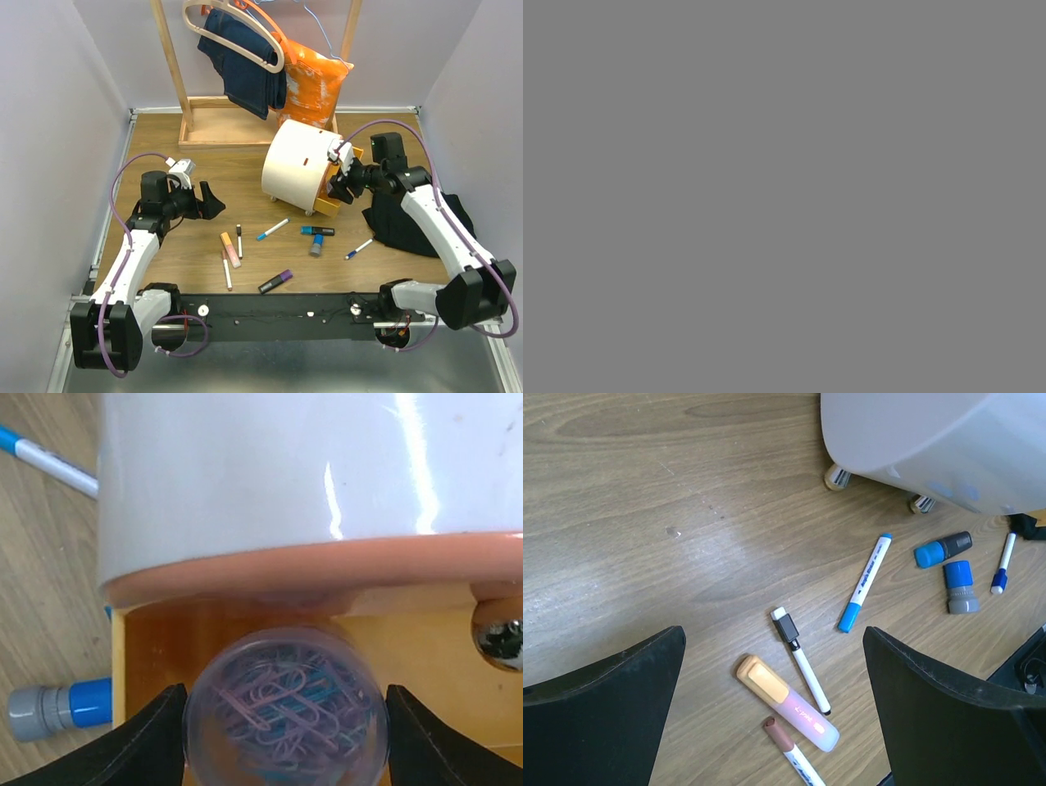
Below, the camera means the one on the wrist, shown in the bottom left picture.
**So how far away from us is point (3,771) in this picture? Reply in plain English.**
31.4 centimetres, roughly.

**Of point (425,747) and the shiny knob seen at (517,629), which is a longer way from the camera? Reply in plain English.**
That would be the shiny knob seen at (517,629).

**What's the camera depth reading for point (191,421)? Reply in plain English.**
Somewhere near 10.4 centimetres.

**How far away from the viewer does point (124,440) sit? Reply in plain English.**
Its depth is about 12.0 centimetres.

**How do point (320,396) and point (96,661) compare, which is closer to the camera? Reply in plain English.**
Point (320,396) is nearer the lens.

